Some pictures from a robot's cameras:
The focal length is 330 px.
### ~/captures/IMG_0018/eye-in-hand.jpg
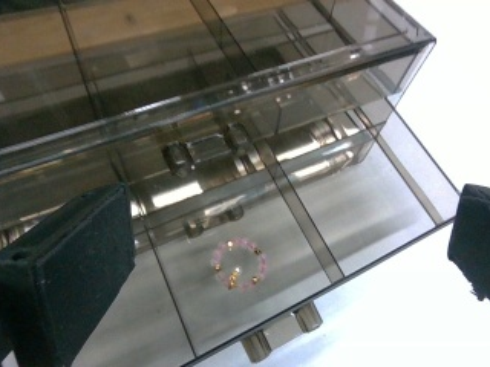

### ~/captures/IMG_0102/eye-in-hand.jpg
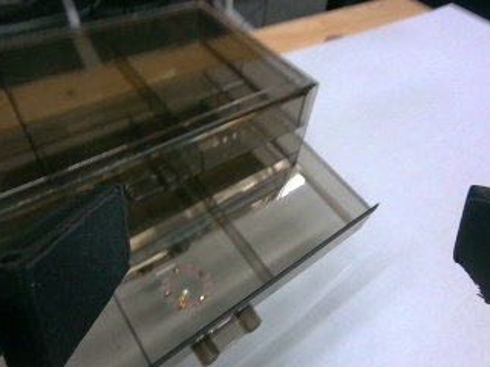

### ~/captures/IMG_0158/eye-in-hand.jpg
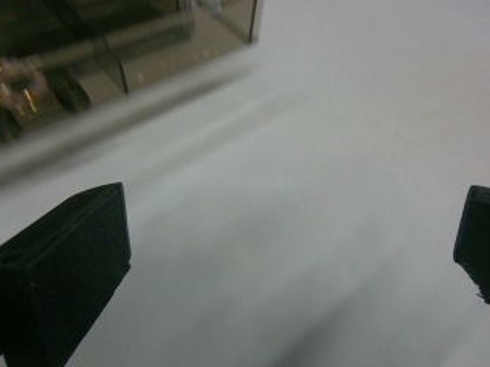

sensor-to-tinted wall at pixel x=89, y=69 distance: 130 mm
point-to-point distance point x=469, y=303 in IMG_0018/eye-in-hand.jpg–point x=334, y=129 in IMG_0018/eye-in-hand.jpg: 141 mm
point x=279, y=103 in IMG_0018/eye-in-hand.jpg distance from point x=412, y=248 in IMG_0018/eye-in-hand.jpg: 140 mm
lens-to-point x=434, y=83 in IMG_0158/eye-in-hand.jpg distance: 229 mm
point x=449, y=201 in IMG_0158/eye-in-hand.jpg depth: 170 mm
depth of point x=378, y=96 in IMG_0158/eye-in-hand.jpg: 215 mm
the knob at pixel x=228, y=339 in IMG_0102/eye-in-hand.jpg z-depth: 161 mm
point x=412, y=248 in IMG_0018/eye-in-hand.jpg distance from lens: 210 mm
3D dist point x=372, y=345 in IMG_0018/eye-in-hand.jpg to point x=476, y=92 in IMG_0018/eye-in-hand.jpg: 241 mm
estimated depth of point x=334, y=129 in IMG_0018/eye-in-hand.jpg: 240 mm
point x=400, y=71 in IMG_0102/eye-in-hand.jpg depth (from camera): 411 mm
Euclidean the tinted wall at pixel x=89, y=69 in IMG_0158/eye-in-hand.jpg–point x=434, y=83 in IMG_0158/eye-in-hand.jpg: 219 mm
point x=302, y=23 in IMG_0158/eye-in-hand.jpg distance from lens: 262 mm
